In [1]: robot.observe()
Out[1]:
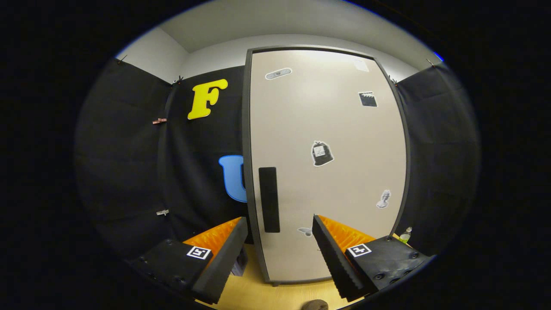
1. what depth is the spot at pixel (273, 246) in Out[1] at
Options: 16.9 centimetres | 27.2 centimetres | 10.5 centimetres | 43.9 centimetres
27.2 centimetres
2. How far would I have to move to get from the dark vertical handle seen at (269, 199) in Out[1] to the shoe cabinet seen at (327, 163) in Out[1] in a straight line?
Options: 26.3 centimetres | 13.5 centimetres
13.5 centimetres
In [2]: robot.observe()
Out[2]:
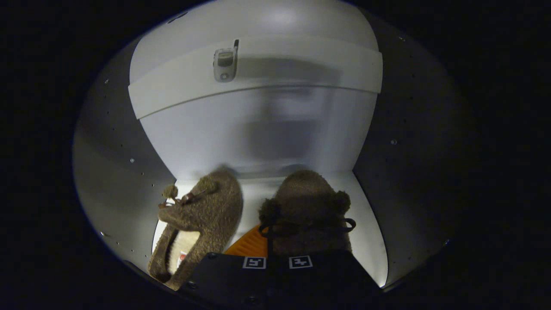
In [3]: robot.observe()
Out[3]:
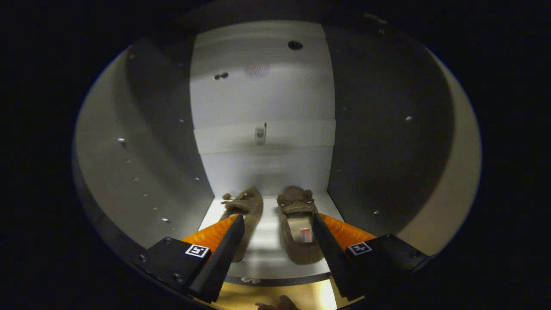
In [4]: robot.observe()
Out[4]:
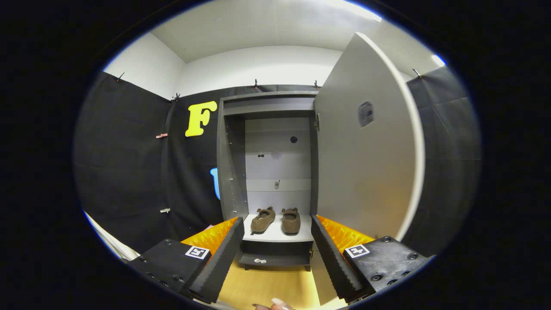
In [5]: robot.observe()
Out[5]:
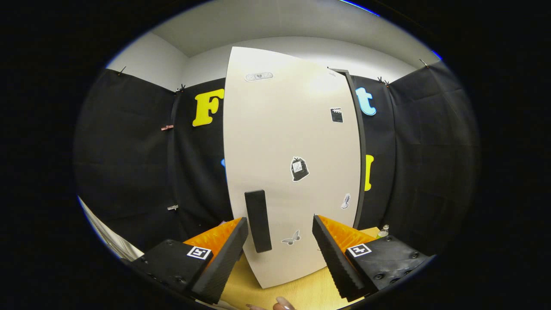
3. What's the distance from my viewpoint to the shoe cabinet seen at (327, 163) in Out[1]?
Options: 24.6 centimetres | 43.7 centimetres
24.6 centimetres
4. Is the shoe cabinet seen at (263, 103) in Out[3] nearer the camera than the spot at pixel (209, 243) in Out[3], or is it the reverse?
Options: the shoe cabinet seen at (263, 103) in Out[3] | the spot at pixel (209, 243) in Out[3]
the spot at pixel (209, 243) in Out[3]
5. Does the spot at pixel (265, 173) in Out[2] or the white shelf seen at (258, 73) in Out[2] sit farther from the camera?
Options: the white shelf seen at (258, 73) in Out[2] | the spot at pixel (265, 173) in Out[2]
the spot at pixel (265, 173) in Out[2]
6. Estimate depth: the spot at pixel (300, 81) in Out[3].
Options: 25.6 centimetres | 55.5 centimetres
25.6 centimetres
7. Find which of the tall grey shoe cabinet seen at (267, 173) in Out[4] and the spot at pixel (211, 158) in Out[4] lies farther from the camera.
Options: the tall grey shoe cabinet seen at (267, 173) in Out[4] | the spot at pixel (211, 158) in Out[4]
the spot at pixel (211, 158) in Out[4]
